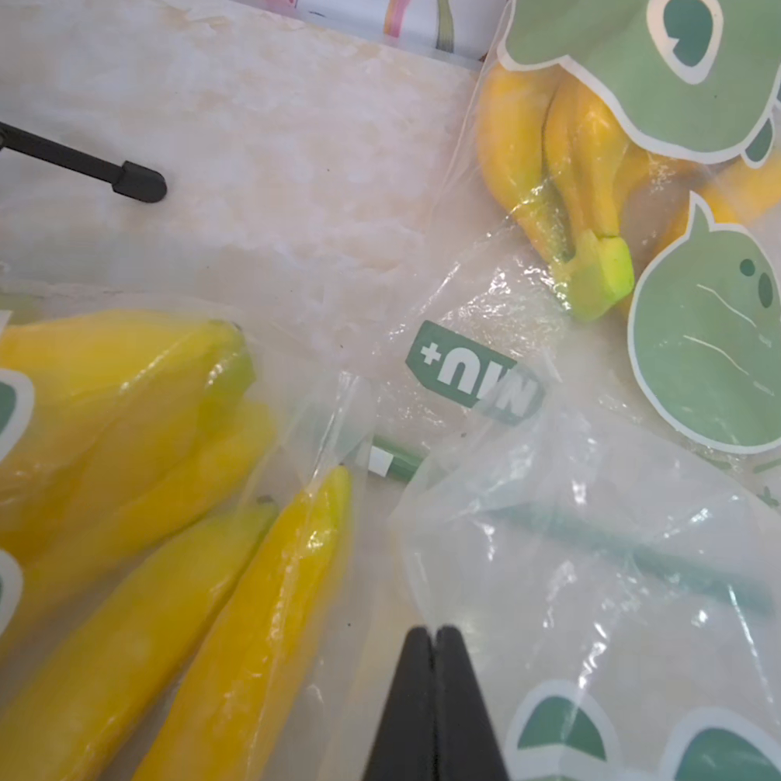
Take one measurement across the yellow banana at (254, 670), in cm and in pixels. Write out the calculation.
Physical span: about 3.0 cm
Edges: (202, 643), (296, 693)
Span in the image = sqrt((296 - 202)^2 + (693 - 643)^2) = 106 px
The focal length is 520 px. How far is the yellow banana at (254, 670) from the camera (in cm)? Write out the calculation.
Depth = focal length * physical span / span in the image = 520 * 3.0 / 106 = 14.7 cm
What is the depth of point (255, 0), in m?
0.354
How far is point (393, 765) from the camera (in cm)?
6.5
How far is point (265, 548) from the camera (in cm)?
16.4
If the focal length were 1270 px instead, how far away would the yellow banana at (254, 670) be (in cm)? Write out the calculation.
Depth = focal length * physical span / span in the image = 1270 * 3.0 / 106 = 35.9 cm
